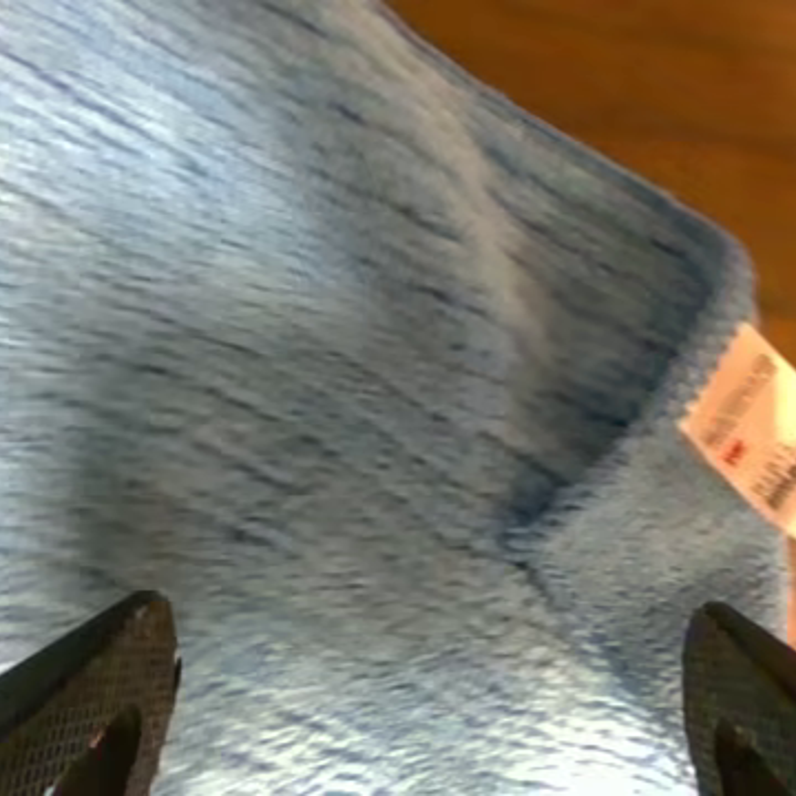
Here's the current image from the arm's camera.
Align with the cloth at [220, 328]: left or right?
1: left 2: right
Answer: 1
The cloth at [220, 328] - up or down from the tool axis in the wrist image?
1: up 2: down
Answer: 1
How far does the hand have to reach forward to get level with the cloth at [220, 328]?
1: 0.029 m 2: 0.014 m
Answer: 1
